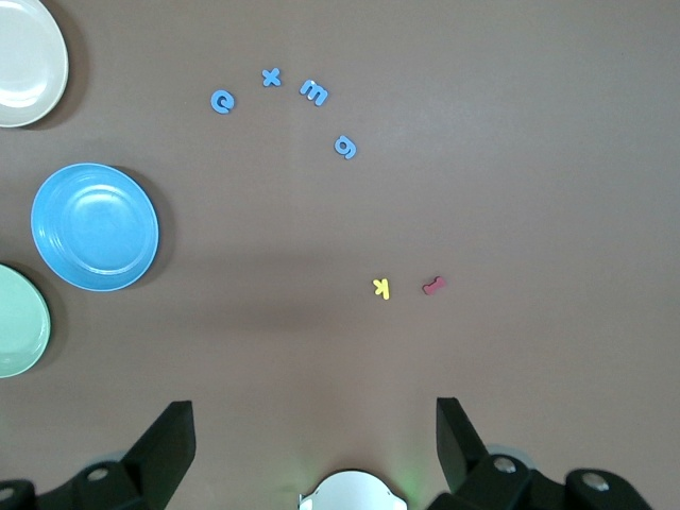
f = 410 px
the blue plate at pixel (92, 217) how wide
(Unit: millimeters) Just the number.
197

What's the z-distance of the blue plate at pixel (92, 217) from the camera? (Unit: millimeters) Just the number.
639

